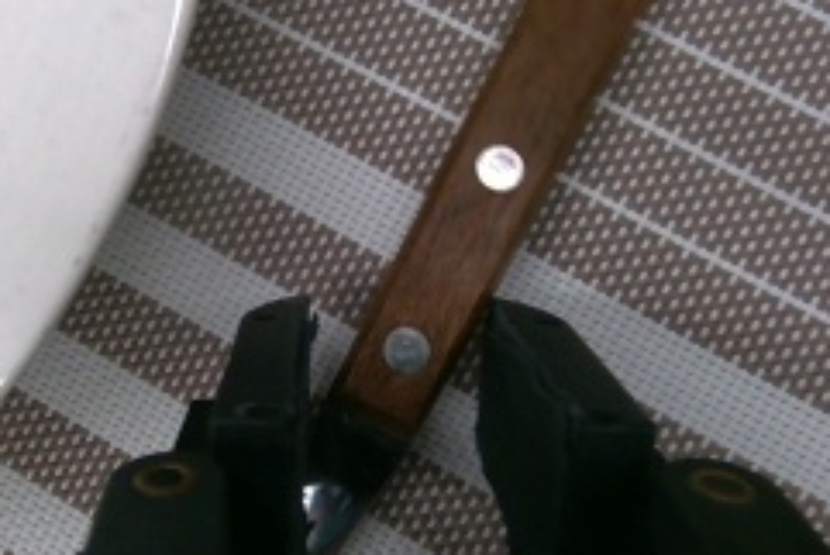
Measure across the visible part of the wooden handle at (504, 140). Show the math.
Real size ≈ 1.2 cm
Edges: (466, 120), (557, 168)
Apparent size = √((557 - 466)² + (168 - 120)²) = 103 px
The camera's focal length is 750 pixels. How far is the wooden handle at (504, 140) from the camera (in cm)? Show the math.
Depth = focal length · real size / apparent size = 750 · 1.2 / 103 = 8.7 cm
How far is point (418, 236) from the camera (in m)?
0.092
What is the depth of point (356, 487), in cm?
9.3
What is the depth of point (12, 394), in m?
0.119
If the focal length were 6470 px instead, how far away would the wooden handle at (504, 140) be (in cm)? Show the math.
Depth = focal length · real size / apparent size = 6470 · 1.2 / 103 = 75.4 cm
